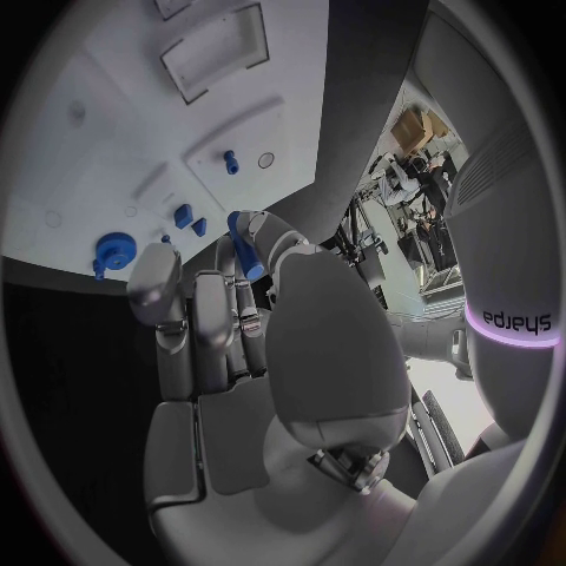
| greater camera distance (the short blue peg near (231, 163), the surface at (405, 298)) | The surface at (405, 298) |
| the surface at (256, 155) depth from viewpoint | 0.163m |
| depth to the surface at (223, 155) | 0.142m |
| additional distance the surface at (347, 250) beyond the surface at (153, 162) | 0.700m |
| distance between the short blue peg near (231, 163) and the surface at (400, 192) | 2.605m |
